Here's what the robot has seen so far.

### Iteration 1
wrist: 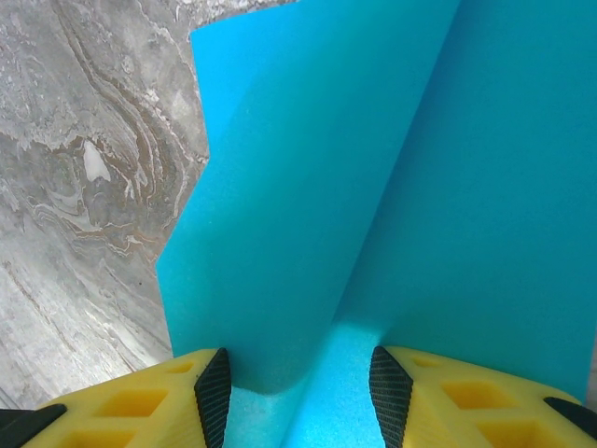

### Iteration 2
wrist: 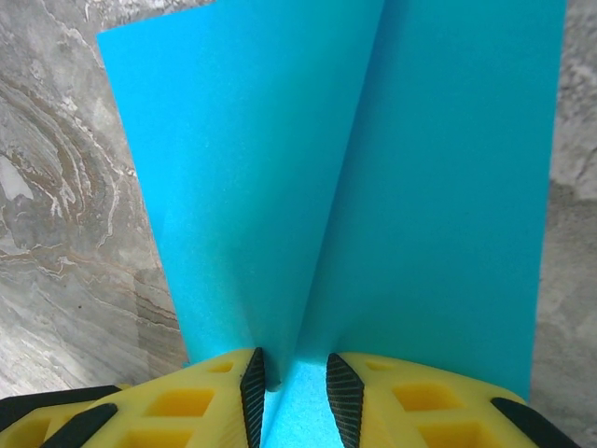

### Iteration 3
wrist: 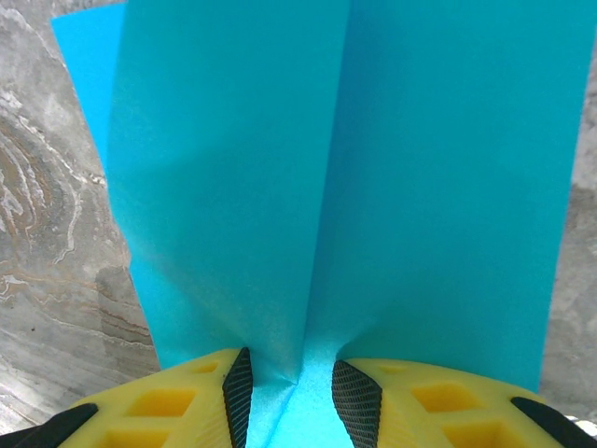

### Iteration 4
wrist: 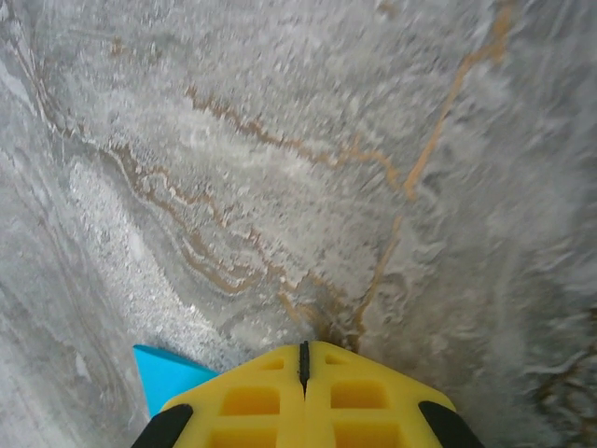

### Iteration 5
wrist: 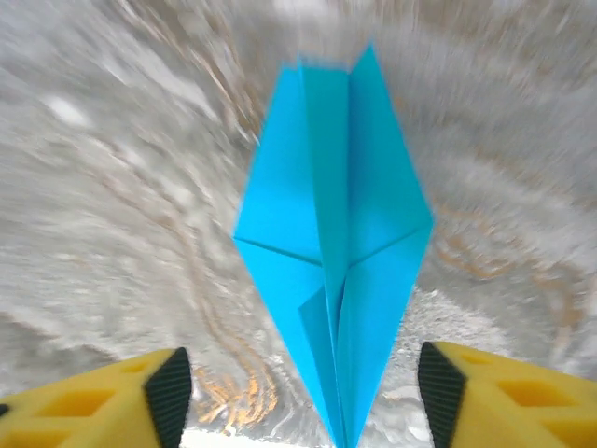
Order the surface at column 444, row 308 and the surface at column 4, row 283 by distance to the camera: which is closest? The surface at column 444, row 308.
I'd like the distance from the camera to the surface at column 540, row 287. Approximately 6.7 in.
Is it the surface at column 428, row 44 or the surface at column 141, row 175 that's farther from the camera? The surface at column 141, row 175.
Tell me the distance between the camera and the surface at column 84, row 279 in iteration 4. Approximately 7.5 in.
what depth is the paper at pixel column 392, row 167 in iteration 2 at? Approximately 2.6 in.
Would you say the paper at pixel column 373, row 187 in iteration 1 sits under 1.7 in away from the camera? No.
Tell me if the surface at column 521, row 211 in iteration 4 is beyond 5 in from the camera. No.
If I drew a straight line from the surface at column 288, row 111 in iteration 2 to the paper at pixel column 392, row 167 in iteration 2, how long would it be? Approximately 0.9 in.
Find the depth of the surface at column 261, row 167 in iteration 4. Approximately 3.8 in.
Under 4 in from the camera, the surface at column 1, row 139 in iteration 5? No.
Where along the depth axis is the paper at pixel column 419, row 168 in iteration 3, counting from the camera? Approximately 2.3 in.
